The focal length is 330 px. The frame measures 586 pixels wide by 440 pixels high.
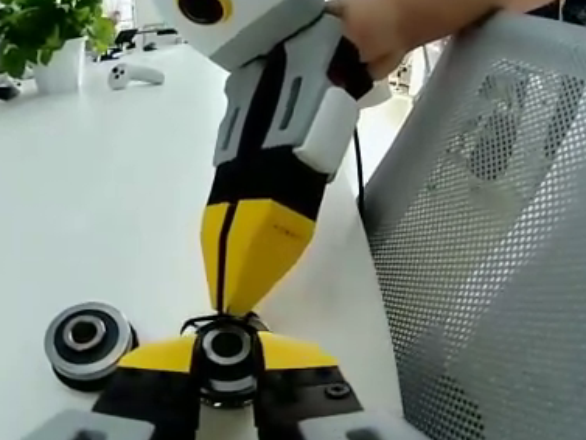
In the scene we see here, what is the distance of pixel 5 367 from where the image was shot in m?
0.102

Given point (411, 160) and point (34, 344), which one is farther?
point (411, 160)

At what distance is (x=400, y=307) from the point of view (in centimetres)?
20.4

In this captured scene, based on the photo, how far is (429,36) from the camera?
0.193 metres

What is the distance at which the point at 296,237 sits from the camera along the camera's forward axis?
0.414ft

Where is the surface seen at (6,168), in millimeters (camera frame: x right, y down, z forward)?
(-323, -51, 266)

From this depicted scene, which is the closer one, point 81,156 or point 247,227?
point 247,227

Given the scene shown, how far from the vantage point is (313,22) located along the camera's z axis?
5.15 inches

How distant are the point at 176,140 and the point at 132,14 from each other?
498.8 cm

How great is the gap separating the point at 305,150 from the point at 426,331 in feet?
0.439

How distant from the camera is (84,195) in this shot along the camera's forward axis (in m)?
0.238

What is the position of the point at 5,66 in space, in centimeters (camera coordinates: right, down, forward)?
(-63.9, -34.0, 46.4)

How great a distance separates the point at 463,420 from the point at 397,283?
10.9 cm

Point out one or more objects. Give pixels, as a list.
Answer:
- mesh chair (571, 277)

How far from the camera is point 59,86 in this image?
57.8 centimetres

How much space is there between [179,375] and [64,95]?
2.408 ft

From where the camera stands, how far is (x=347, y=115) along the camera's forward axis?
124 millimetres

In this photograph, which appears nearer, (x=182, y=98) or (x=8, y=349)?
(x=8, y=349)
